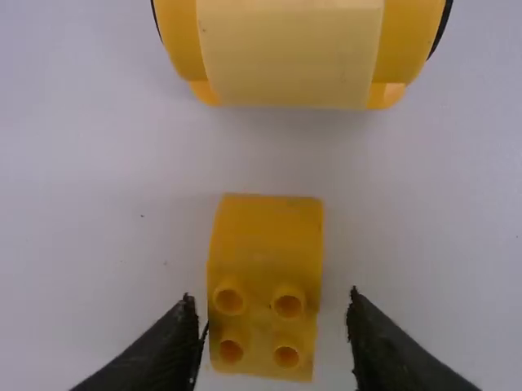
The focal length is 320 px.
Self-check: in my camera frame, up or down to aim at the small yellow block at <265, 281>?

up

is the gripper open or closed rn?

The gripper is open.

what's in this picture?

A small yellow block with round studs sits on a pale surface near dark gripper fingers, with a larger rounded yellow object at the top edge.

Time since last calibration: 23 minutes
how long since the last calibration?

It has been 23 minutes since the last calibration.

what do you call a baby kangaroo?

A joey

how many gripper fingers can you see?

Two fingers

